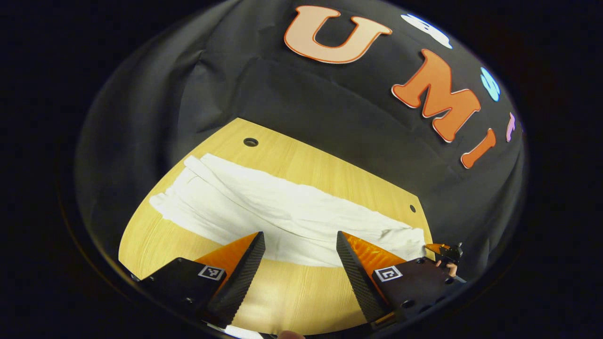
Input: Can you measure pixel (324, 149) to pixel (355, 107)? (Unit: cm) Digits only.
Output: 24.7
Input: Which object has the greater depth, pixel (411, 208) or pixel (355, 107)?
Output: pixel (411, 208)
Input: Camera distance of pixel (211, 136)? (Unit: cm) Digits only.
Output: 44.3
